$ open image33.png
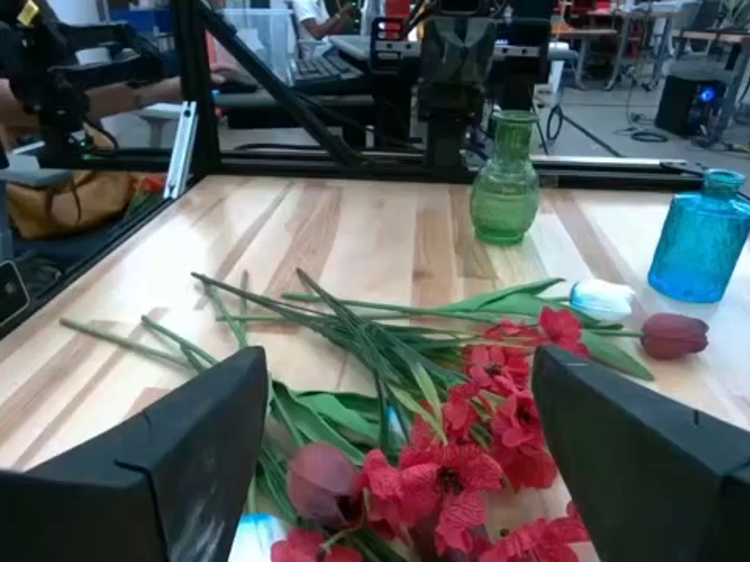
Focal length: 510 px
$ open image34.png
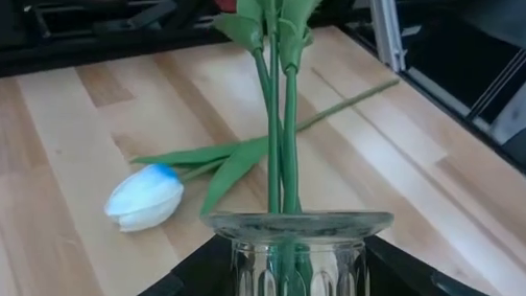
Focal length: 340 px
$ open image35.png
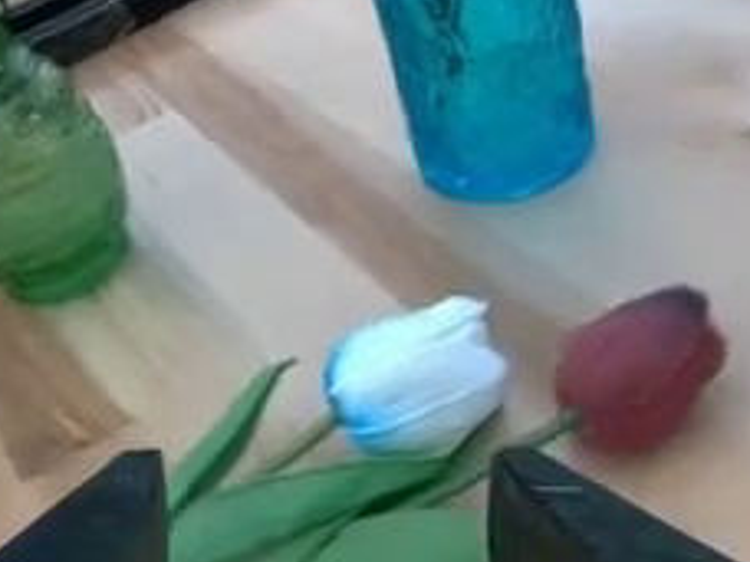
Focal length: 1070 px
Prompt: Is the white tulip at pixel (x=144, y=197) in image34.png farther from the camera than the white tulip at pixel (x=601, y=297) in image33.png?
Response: no

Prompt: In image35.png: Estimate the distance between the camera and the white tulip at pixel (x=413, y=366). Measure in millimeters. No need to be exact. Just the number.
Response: 268

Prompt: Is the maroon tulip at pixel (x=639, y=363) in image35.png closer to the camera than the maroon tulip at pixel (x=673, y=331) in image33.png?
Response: yes

